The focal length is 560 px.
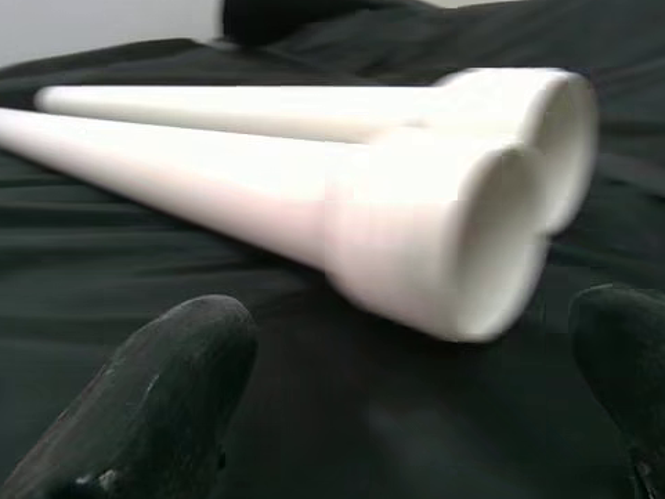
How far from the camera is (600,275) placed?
147 millimetres

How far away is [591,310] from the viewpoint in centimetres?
9.0

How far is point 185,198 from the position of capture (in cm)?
17.7

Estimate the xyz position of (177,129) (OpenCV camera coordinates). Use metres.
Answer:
(-0.054, -0.042, 0.199)

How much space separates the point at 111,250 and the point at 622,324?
172 millimetres

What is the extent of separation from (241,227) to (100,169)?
100 mm

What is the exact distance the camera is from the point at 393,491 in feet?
0.333

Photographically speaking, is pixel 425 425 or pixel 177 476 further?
pixel 425 425

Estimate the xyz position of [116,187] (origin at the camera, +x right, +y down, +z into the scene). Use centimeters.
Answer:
(-8.3, -2.4, 22.1)

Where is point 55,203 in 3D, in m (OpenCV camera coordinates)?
(-0.118, -0.019, 0.248)

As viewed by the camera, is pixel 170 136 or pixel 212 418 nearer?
pixel 212 418

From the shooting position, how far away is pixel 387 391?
0.123 meters

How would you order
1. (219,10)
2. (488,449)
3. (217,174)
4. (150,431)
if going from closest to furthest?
1. (150,431)
2. (488,449)
3. (217,174)
4. (219,10)

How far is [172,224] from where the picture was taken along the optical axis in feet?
0.678

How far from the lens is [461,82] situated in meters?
0.137

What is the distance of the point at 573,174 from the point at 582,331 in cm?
5.7

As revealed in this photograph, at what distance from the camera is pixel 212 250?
0.186 m

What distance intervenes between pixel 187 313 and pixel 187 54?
51.0cm

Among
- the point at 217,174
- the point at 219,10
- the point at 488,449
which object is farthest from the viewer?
the point at 219,10

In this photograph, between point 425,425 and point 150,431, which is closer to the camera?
point 150,431

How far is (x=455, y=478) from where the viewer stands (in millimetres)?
101

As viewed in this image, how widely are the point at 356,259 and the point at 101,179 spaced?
0.158 metres
